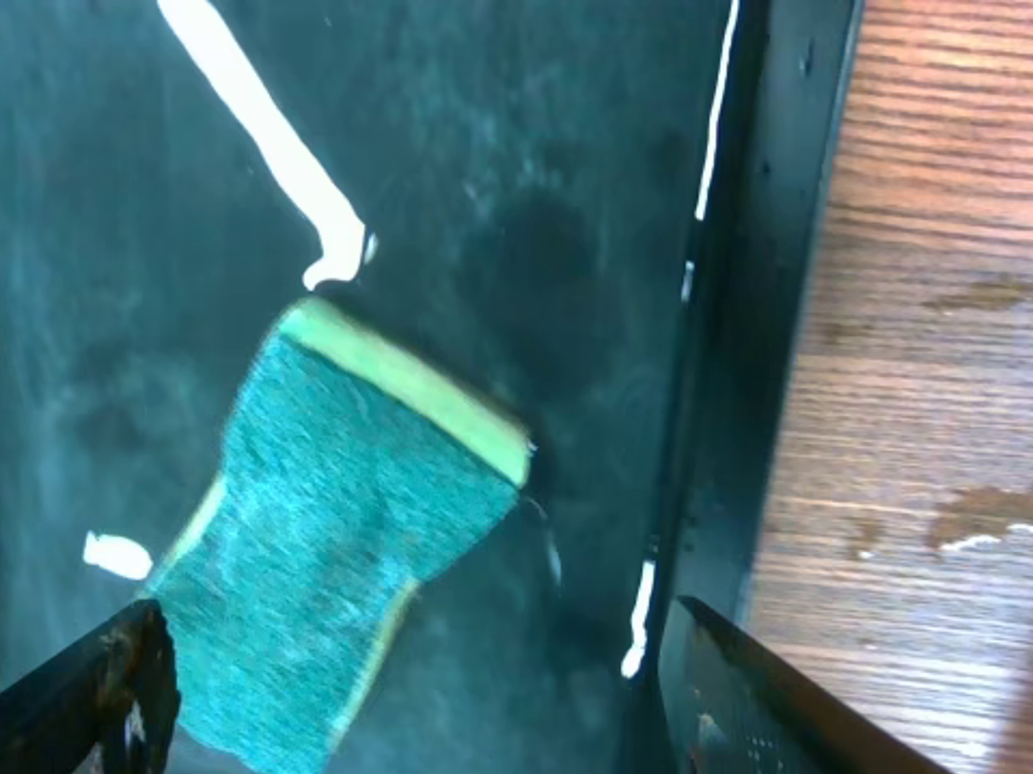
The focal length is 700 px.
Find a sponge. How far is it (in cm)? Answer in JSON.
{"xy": [367, 484], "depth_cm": 13.6}
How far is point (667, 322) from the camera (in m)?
0.143
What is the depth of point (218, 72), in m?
0.146
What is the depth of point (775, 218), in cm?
12.1
